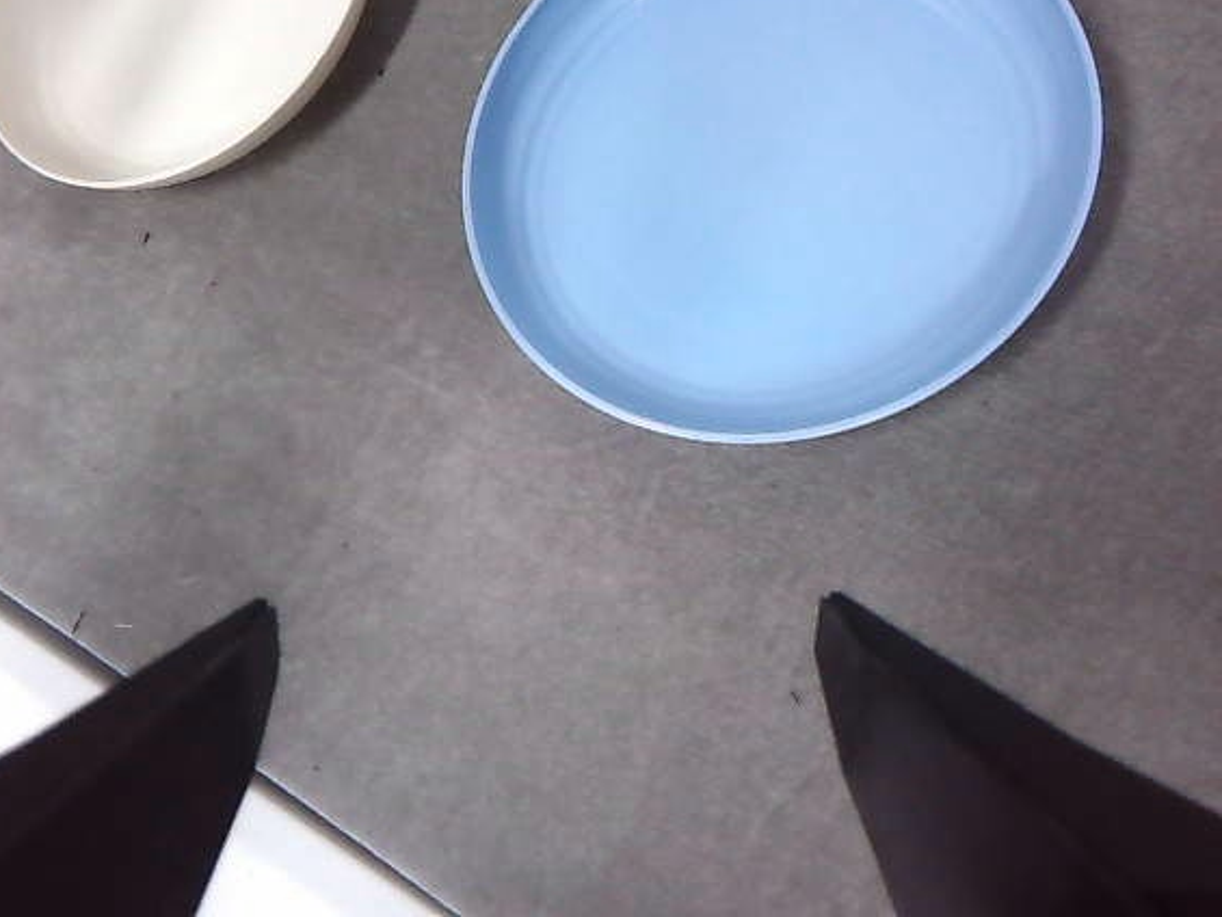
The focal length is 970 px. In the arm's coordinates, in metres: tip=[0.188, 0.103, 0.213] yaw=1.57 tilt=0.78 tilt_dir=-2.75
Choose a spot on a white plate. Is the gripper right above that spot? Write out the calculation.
White plate: pixel (163, 18)
Going straight down, the gripper lands at: (768, 693)
Offset right in the picture ~ -0.242 m
Offset up in the picture ~ 0.287 m
Picture right, in the arm's axes = (cos(yaw), sin(yaw)) = (cos(1.57), sin(1.57)) = (0.001, 1.000)
Picture up, in the arm's axes = (-sin(yaw), cos(yaw)) = (-1.000, 0.001)
Move = offset right * picture right + offset up * picture up = -0.242 * (0.001, 1.000) + 0.287 * (-1.000, 0.001) = (-0.287, -0.242) m
New position = tip + move = (0.188, 0.103) + (-0.287, -0.242) = (-0.099, -0.139) m
Distance to move = sqrt((-0.287)**2 + (-0.242)**2) = 0.375 m
Lined up (within 0.02 m)? 0.375 >= 0.02, so no
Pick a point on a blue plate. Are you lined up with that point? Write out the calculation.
Blue plate: pixel (786, 137)
Going straight down, the gripper lands at: (768, 693)
Offset right in the picture ~ 0.019 m
Offset up in the picture ~ 0.182 m
Picture right, in the arm's axes = (cos(yaw), sin(yaw)) = (cos(1.57), sin(1.57)) = (0.001, 1.000)
Picture up, in the arm's axes = (-sin(yaw), cos(yaw)) = (-1.000, 0.001)
Move = offset right * picture right + offset up * picture up = 0.019 * (0.001, 1.000) + 0.182 * (-1.000, 0.001) = (-0.182, 0.019) m
New position = tip + move = (0.188, 0.103) + (-0.182, 0.019) = (0.006, 0.122) m
Distance to move = sqrt((-0.182)**2 + 0.019**2) = 0.183 m
Lined up (within 0.02 m)? 0.183 >= 0.02, so no
